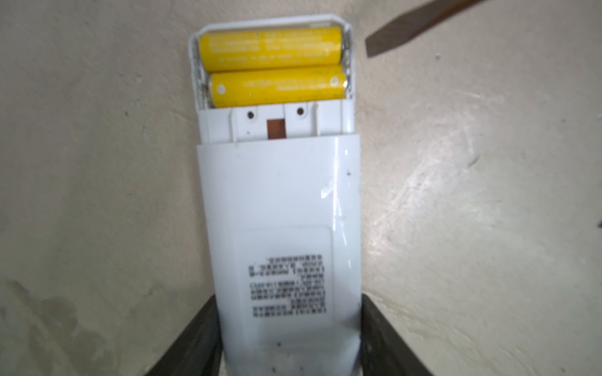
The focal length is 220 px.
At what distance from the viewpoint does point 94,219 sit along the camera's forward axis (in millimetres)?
92

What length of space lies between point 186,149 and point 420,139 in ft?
0.294

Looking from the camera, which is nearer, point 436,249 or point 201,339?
point 201,339

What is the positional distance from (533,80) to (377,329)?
9.6cm

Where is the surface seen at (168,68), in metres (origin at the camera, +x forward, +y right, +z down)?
(0.079, -0.050, -0.042)

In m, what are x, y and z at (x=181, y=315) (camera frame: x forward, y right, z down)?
(0.102, -0.056, 0.055)

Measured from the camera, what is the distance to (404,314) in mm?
100

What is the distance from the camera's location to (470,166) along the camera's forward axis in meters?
0.086

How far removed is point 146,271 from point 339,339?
0.282 feet

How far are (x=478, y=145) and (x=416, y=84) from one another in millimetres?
31

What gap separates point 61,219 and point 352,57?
13.5cm

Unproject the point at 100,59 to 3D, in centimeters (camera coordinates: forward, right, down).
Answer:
(7.8, -7.6, -4.6)

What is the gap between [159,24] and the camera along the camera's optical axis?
7.6 cm

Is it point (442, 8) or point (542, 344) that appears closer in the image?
point (442, 8)

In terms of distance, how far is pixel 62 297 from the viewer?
0.330 feet

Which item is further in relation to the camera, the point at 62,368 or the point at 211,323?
the point at 62,368

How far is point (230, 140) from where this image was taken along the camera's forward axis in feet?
0.224

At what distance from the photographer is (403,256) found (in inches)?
3.71

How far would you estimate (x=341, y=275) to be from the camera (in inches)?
3.01

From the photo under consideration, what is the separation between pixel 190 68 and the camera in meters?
0.079

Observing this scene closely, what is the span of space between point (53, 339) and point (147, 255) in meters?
0.072
